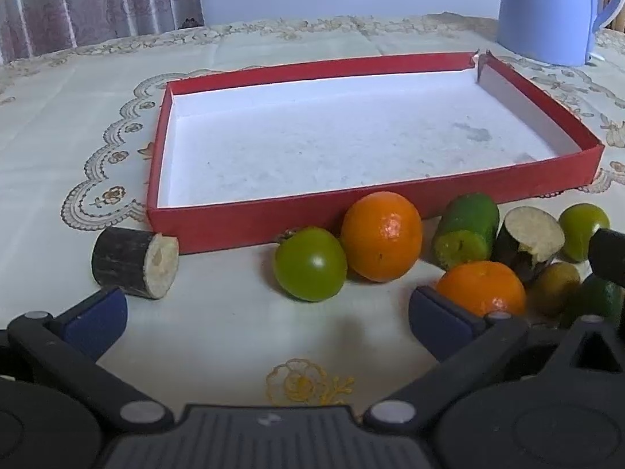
(1) Which way should I slide the picture under the crop box to centre the blue kettle, left or right?
Solution: Left.
(2) If y coordinates were measured upward from the bottom edge of the photo, which of the tomato at (310,263) or the blue kettle would have the larger y?
Solution: The blue kettle.
(3) After a quarter turn counterclockwise, is the blue kettle below or above the tomato at (310,263)?
Solution: Above.
